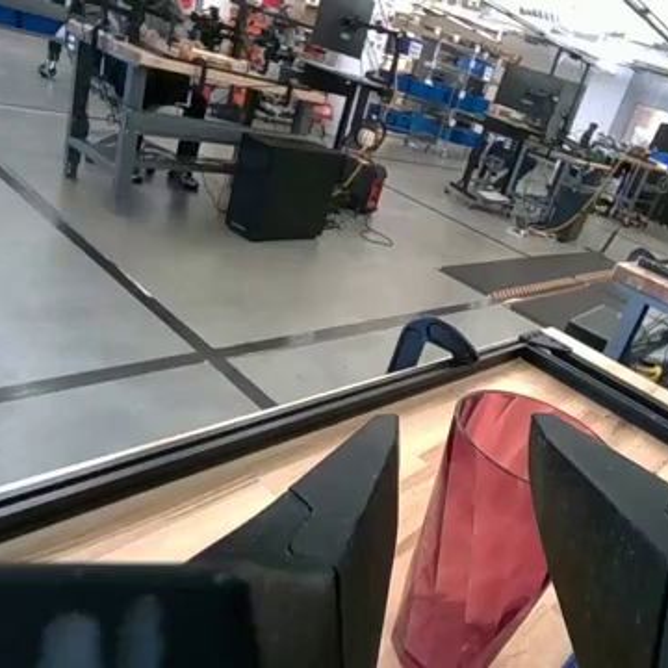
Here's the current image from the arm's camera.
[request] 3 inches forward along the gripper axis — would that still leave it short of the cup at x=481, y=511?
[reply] yes
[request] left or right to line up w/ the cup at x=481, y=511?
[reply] right
